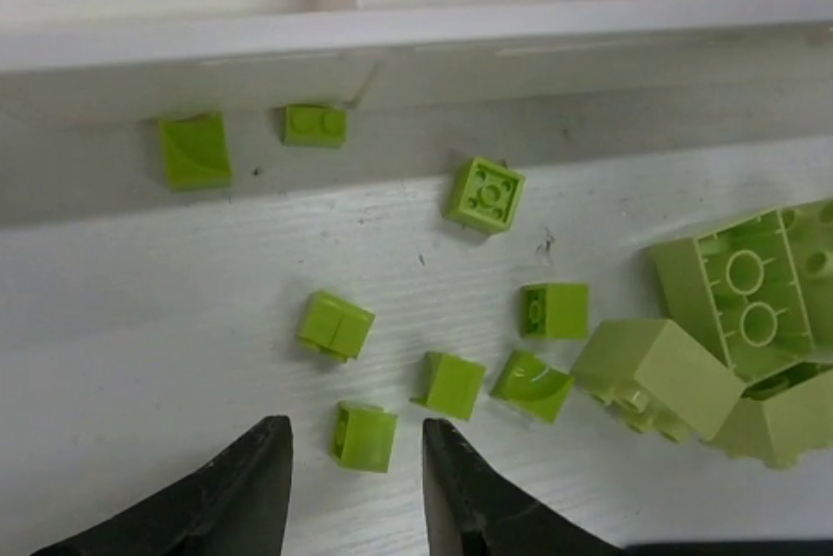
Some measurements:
If the robot shifts sideways to the camera's left, does it go away from or toward the lime green brick at x=194, y=142?
1. toward 2. away from
1

Which way must the camera pan, right or left, for the lime green brick at x=194, y=142 to leave the frame without ever passing the middle?
1. left 2. right
2

